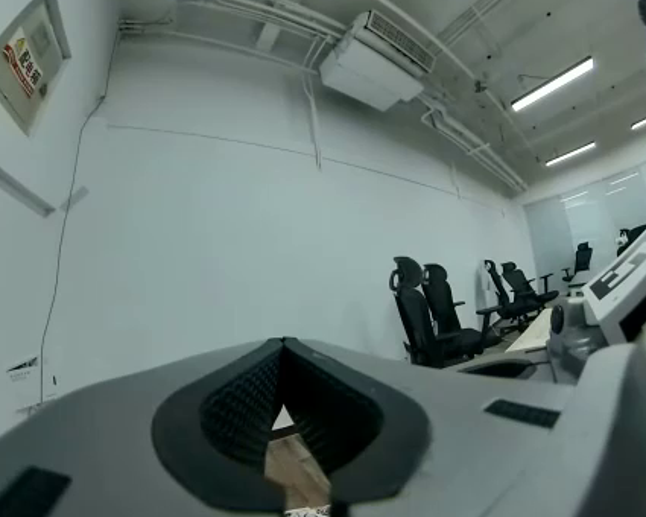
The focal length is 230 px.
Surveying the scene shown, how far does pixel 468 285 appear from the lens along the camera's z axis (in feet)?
9.180

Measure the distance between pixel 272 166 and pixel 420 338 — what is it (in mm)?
1379

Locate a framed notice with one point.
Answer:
[22,64]

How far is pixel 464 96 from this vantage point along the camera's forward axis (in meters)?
2.683

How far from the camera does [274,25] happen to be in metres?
1.208

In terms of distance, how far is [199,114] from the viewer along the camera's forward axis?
1218 mm

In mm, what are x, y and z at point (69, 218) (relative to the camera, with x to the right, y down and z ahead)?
(-1333, -180, 757)

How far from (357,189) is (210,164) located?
1208 mm

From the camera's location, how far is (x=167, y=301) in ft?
3.434

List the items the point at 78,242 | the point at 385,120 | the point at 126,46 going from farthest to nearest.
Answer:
the point at 385,120
the point at 126,46
the point at 78,242

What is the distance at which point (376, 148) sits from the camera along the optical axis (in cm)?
214.7

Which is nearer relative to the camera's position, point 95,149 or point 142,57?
point 95,149

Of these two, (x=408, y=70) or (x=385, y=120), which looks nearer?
(x=408, y=70)

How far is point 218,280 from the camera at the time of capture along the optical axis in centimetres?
121.6

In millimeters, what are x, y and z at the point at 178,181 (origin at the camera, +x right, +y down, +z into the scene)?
(-843, -448, 1128)

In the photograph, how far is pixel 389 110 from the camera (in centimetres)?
240.8

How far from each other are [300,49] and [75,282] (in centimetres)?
255.2

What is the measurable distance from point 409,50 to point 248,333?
239.3 cm
